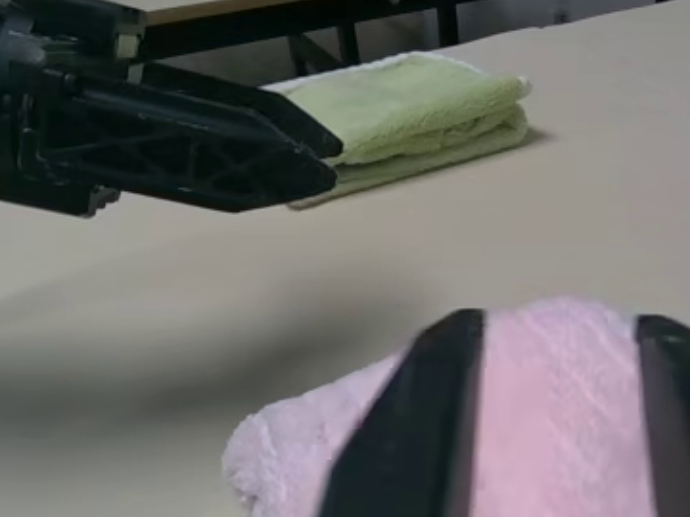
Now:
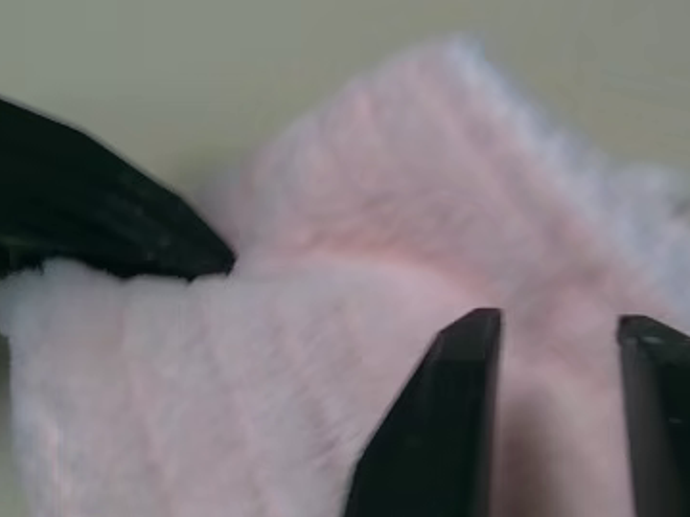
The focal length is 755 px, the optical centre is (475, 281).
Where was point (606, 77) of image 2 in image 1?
[669, 304]
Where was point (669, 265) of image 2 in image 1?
out of view
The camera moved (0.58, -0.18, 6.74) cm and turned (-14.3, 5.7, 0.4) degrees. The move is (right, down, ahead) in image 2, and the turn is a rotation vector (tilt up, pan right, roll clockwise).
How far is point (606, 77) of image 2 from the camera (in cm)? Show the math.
In image 1: (669, 304)
Lens distortion: small
Corrected for the turn = (669, 304) rotated by (14.3, -5.7, -0.4) degrees = (593, 113)
Parallax in y = 113 - 77 = 36 px
Pixels from centre = 113 - 281 = -168 px
Depth = (focal length * move down - pixels from centre * move ahead) / parallax = (755 * (-0.18) - (-168) * 6.74) / 36 = (-135.9 - (-1132.32)) / 36 = 996.42 / 36 = 27.7 cm
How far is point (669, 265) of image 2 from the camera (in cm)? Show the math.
In image 1: out of view, so can't triangulate
Estimated depth: about 14.1 cm
